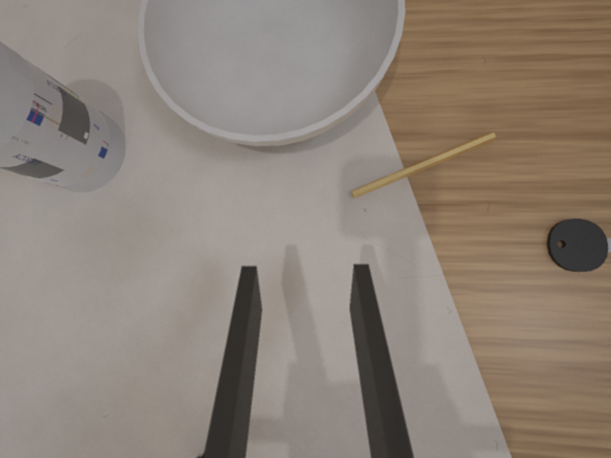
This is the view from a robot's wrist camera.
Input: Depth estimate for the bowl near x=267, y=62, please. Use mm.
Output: 203 millimetres.
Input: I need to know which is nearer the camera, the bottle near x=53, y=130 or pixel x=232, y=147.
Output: The bottle near x=53, y=130.
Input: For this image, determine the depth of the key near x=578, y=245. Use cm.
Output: 17.5 centimetres.
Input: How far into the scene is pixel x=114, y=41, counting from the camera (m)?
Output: 0.220 metres.
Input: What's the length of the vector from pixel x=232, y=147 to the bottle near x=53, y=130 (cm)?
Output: 8.5 centimetres.
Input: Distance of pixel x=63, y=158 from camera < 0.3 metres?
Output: Yes.
